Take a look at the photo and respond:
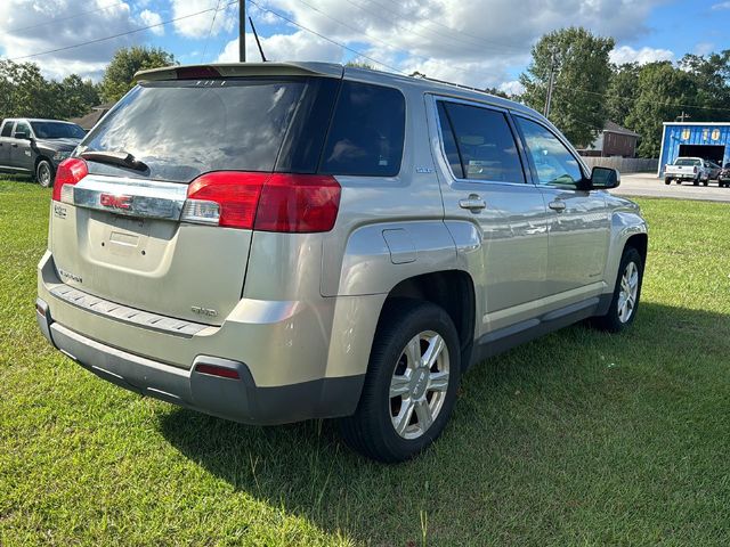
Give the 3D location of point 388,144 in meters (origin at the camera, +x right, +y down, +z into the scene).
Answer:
(0.11, -0.62, 2.99)

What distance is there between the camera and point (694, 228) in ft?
43.7

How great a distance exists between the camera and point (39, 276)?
335 cm

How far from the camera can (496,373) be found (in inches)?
174

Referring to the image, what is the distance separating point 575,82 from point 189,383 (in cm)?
6997

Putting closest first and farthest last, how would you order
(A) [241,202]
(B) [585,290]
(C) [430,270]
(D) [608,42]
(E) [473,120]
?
(A) [241,202] → (C) [430,270] → (E) [473,120] → (B) [585,290] → (D) [608,42]

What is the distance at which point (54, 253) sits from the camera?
3.28m

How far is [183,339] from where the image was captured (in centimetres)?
256

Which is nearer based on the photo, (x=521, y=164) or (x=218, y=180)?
(x=218, y=180)

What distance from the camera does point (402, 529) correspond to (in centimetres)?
264

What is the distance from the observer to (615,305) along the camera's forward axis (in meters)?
5.34

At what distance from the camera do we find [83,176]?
3.05m

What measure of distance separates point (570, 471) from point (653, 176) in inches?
2349

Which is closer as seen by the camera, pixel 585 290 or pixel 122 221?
pixel 122 221

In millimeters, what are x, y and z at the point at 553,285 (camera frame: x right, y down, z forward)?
(1296, 82, 4301)

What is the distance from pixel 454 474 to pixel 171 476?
1.35 m

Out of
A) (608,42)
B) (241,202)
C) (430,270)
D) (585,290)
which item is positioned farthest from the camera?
(608,42)

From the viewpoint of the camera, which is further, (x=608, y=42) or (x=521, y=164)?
(x=608, y=42)

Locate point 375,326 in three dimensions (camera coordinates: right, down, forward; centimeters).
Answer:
(5, 23, 276)

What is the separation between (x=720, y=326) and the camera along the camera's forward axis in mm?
5824

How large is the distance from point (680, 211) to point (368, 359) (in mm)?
17727

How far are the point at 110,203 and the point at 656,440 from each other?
10.2ft

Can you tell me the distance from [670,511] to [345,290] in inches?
70.2
